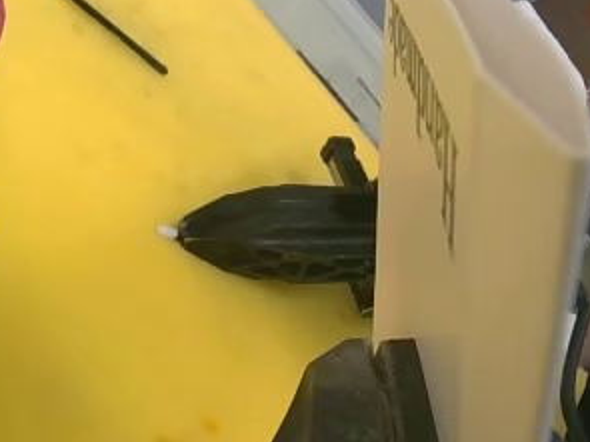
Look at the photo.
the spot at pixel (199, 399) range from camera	222mm.
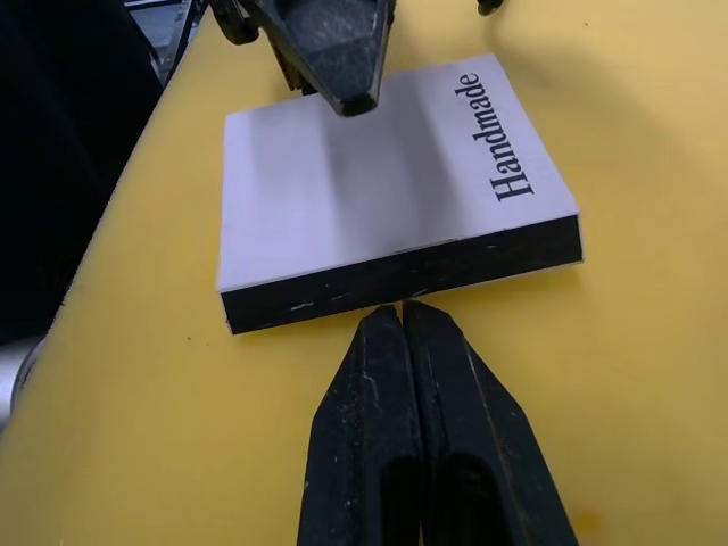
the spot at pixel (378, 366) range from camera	71mm.
